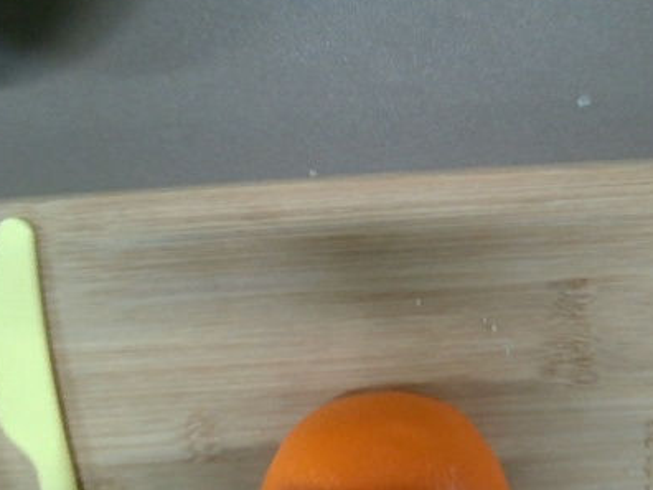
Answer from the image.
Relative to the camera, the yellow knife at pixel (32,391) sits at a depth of 21.5 centimetres.
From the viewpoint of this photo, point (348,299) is 20.2 centimetres away.
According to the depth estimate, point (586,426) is 20.0 centimetres from the camera.
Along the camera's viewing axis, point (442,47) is 20.0 centimetres out.
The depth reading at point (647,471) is 20.0 centimetres.
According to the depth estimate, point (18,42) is 21.2 centimetres from the camera.
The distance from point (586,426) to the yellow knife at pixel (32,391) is 18.3 centimetres.
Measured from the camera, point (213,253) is 20.4 centimetres away.
